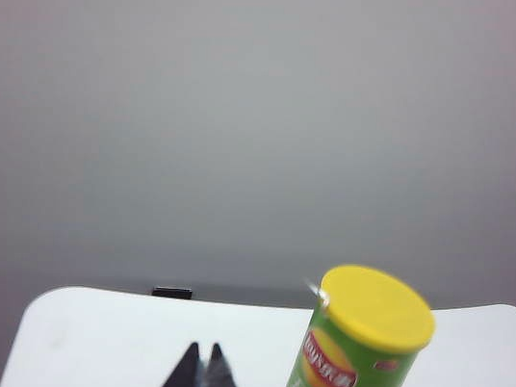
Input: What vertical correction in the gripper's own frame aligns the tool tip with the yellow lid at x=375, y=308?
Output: Down 11.6 centimeters
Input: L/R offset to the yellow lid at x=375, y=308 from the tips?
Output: Right 8.7 centimeters
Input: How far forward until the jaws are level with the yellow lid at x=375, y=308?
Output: 13.3 centimeters
